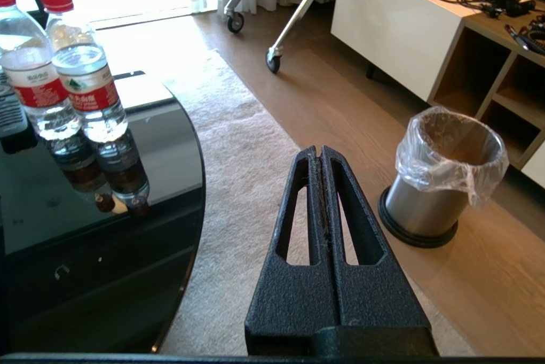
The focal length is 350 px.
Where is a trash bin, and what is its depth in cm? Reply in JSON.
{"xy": [452, 161], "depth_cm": 74.6}
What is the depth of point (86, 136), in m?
0.518
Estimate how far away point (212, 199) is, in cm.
103.6
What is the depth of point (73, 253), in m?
0.406
